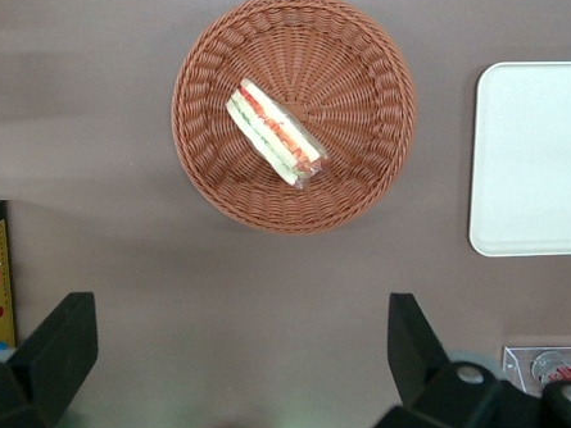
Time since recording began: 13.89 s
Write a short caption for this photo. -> Wrapped sandwich in a wicker basket
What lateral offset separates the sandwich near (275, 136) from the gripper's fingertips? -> 0.5 cm right
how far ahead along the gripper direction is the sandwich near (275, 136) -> 40.2 cm
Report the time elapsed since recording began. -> 13.89 s
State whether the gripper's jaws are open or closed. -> Open
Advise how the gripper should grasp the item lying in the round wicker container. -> Gently, without squashing it
